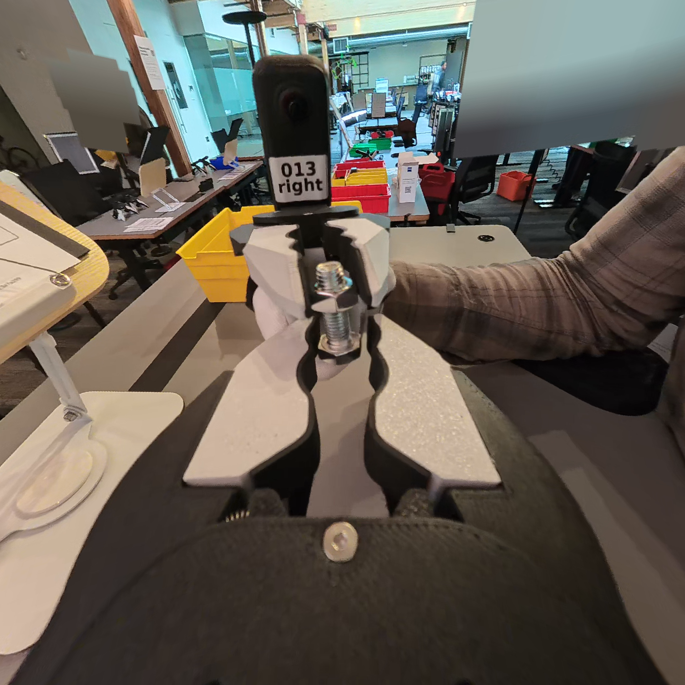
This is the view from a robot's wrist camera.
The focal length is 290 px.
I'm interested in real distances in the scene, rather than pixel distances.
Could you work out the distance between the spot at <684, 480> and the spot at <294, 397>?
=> Best guess: 373 mm.
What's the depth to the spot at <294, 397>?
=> The spot at <294, 397> sits about 83 mm away.
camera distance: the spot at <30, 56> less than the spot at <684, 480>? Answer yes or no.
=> No.
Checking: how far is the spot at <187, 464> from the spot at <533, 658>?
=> My estimate is 68 mm.
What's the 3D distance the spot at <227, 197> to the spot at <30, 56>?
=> Estimated: 5074 mm.
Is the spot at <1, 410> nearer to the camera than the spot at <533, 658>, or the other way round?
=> That's the spot at <533, 658>.
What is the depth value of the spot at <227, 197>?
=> Somewhere near 3168 mm.
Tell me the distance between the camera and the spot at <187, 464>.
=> Looks like 65 mm.
